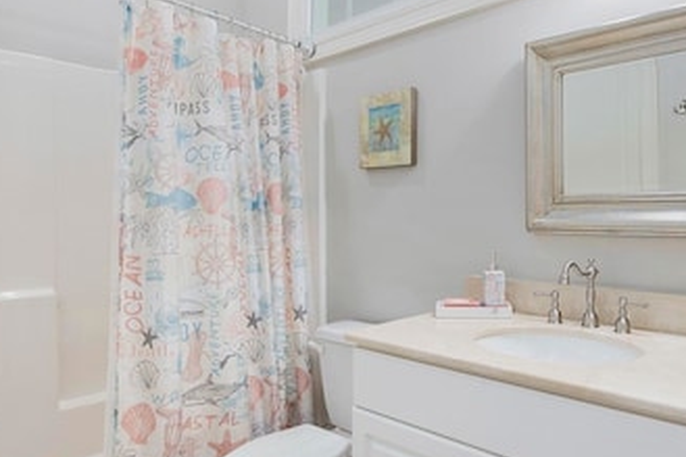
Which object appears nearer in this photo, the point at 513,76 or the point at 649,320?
the point at 649,320

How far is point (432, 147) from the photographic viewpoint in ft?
5.87

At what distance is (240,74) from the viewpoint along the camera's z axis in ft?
6.31

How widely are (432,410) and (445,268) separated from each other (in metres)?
0.70

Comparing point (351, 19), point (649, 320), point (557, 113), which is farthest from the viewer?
point (351, 19)

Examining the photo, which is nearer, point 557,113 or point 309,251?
point 557,113

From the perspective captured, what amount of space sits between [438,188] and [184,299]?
925 mm

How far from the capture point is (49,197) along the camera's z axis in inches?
89.4

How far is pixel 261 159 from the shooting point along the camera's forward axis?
199cm

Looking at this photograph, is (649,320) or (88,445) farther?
(88,445)

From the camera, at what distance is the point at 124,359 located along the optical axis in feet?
5.59

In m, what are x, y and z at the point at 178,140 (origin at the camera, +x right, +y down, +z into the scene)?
(-0.51, -0.29, 1.78)

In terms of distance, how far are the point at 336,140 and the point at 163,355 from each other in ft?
3.44

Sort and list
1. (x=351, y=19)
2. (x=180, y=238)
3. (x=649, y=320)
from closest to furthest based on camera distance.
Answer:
(x=649, y=320) < (x=180, y=238) < (x=351, y=19)

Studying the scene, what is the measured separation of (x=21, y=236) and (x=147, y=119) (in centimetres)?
86

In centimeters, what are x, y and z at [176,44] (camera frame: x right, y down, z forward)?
(-52, -61, 180)

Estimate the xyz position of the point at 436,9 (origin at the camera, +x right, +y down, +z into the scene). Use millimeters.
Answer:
(346, -775, 1743)

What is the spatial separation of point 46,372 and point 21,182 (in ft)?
2.43

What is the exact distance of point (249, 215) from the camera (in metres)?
1.92

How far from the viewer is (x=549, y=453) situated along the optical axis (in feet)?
3.00

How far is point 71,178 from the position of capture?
2308 millimetres

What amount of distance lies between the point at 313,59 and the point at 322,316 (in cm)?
113

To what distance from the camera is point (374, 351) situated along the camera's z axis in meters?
1.28
